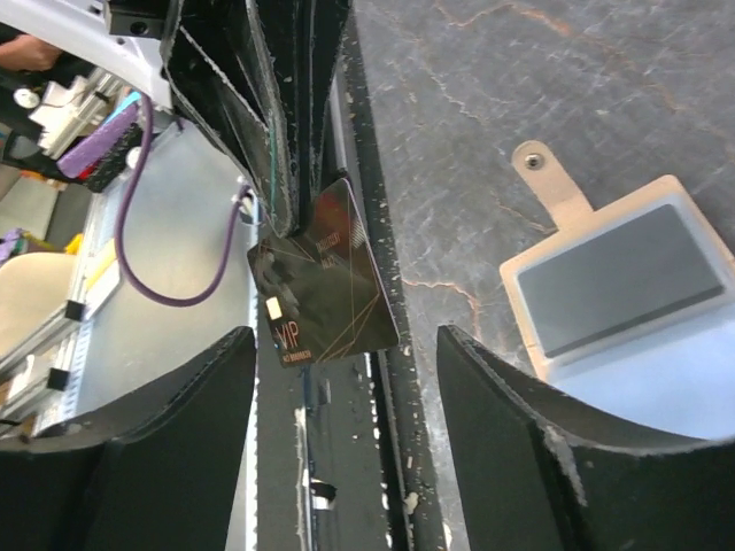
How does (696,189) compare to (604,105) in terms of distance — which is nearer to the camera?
(696,189)

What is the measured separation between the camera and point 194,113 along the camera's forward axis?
183 mm

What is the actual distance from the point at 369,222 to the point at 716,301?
245 millimetres

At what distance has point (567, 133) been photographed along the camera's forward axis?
0.32m

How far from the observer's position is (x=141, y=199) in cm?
74.3

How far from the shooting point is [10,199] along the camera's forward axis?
4.46 metres

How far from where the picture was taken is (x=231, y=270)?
504 mm

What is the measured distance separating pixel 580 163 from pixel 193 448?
288 millimetres

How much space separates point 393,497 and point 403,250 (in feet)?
0.55

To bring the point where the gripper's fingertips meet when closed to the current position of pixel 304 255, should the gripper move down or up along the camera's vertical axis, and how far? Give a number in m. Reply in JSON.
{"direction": "up", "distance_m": 0.025}

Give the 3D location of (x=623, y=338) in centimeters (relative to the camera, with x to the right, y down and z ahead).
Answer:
(12.5, 3.1, 24.5)

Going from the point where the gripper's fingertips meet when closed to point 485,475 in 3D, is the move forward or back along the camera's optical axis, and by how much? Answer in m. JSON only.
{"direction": "back", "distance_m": 0.054}

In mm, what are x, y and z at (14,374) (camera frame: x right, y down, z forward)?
(-569, 160, 773)

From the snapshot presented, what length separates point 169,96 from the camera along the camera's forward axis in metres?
0.39

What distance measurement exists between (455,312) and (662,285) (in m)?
0.12

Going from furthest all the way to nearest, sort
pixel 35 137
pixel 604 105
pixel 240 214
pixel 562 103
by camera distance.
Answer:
pixel 35 137, pixel 240 214, pixel 562 103, pixel 604 105

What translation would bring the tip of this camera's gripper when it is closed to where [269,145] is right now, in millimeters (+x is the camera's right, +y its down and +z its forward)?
(-27, -61, 16)

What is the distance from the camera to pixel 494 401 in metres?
0.09

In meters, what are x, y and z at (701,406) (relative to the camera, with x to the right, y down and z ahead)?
(0.143, 0.057, 0.216)

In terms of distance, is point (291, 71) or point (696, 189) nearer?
point (291, 71)

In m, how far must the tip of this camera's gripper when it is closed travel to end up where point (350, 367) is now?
0.21

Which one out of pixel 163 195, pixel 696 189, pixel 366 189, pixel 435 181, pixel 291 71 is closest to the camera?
pixel 291 71

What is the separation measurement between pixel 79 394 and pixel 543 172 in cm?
62.2

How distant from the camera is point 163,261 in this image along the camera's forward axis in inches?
24.21

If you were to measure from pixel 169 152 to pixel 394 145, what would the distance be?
469 mm

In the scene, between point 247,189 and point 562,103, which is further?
point 247,189

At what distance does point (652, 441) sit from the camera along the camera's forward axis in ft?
0.21
